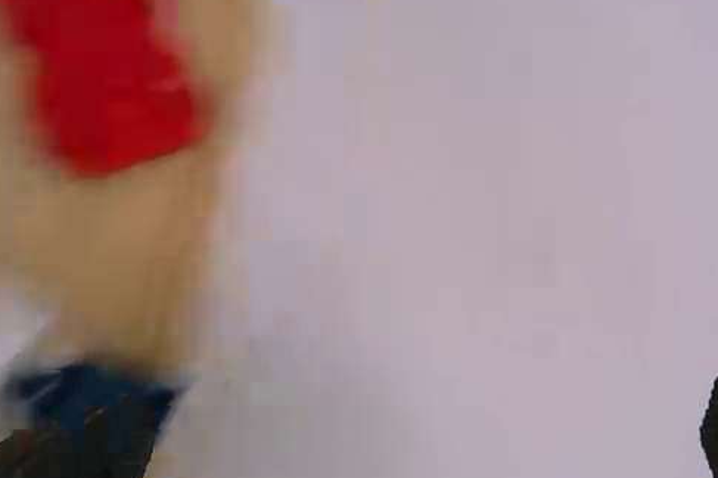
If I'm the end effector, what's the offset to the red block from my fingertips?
left: 12.7 cm, up: 2.2 cm and forward: 15.7 cm
